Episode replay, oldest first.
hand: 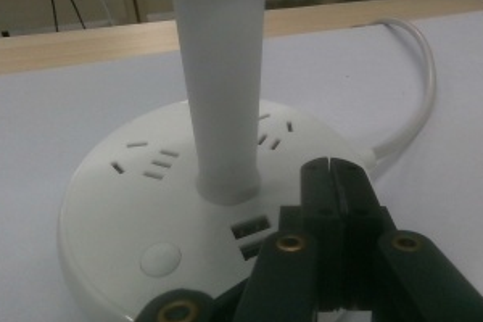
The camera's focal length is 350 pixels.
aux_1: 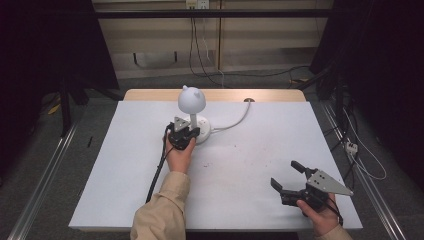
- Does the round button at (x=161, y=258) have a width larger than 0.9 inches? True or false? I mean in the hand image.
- False.
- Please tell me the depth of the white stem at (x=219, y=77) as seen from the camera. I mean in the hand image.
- 3.6 inches.
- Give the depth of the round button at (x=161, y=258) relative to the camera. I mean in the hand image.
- 4.2 inches.
